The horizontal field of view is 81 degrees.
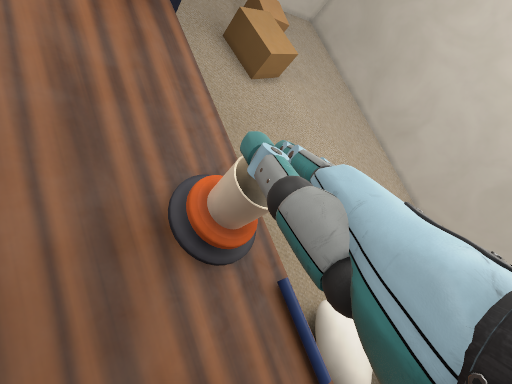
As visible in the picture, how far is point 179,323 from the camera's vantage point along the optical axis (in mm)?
306

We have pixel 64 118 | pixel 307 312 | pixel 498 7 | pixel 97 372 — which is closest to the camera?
pixel 97 372

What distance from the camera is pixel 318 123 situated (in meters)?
2.172

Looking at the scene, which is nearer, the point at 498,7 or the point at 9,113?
the point at 9,113

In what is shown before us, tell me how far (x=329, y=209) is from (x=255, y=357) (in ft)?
0.960

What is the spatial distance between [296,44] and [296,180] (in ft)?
9.054

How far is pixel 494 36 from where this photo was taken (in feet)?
6.490

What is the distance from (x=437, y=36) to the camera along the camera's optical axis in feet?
7.259

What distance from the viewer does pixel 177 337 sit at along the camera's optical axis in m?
0.299

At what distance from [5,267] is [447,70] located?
8.875 feet

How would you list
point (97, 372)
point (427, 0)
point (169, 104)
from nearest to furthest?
point (97, 372) → point (169, 104) → point (427, 0)

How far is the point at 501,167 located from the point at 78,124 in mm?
2538

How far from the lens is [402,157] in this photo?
2510mm

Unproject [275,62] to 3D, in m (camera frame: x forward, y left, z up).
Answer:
(1.900, -0.124, 0.824)

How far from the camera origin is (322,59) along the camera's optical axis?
8.983 ft

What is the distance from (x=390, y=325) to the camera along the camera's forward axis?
0.071 meters

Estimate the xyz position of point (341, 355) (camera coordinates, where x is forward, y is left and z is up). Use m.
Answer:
(1.176, -0.337, -0.644)

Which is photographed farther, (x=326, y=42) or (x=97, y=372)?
(x=326, y=42)

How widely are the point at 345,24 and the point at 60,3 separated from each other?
285.9 cm

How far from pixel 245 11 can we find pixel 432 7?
145.2cm

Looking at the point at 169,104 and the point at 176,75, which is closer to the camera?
the point at 169,104

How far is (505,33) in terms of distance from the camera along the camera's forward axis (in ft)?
6.353

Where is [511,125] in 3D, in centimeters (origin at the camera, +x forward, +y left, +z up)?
(197.5, -169.0, 44.0)
